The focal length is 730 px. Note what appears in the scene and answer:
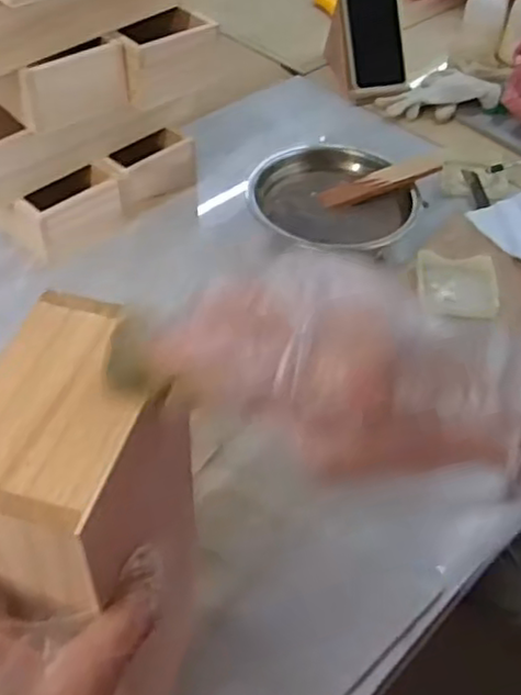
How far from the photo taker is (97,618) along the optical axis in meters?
0.29

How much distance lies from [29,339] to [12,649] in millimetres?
111

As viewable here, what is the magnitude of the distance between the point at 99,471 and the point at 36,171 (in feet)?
1.70

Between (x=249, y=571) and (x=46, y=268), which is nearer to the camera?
(x=249, y=571)

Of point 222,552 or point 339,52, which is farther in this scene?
point 339,52

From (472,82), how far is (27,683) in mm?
924

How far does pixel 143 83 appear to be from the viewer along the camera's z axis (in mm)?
697

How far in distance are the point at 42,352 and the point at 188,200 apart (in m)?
0.56

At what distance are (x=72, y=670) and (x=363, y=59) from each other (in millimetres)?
878

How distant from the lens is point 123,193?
0.75 m

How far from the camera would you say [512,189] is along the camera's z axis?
2.758ft

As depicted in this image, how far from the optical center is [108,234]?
0.76 m

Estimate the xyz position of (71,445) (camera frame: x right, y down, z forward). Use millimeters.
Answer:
(-67, 33, 273)

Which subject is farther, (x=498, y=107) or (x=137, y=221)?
(x=498, y=107)

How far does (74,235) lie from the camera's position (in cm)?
73.1

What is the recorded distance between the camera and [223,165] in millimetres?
934

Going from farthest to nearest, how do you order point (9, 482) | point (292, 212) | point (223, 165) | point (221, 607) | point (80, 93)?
1. point (223, 165)
2. point (292, 212)
3. point (80, 93)
4. point (221, 607)
5. point (9, 482)

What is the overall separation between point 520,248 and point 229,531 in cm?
44.0

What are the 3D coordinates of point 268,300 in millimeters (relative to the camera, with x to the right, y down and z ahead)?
(3, -17, 255)

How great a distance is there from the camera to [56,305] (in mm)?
319

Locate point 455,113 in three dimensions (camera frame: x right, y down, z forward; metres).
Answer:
(0.269, -0.322, 0.957)

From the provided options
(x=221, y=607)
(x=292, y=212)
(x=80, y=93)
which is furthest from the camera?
(x=292, y=212)

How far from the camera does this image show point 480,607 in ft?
3.63
